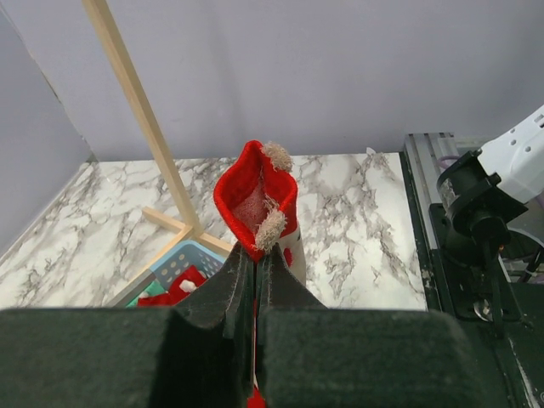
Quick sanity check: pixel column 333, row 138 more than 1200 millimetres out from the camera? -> nope
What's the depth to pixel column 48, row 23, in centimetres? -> 62.2 centimetres
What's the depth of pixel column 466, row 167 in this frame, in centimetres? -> 38.5 centimetres
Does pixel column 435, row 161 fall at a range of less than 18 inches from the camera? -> nope
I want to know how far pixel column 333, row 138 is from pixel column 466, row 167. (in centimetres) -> 35.5 centimetres
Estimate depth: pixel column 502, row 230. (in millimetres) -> 367 millimetres
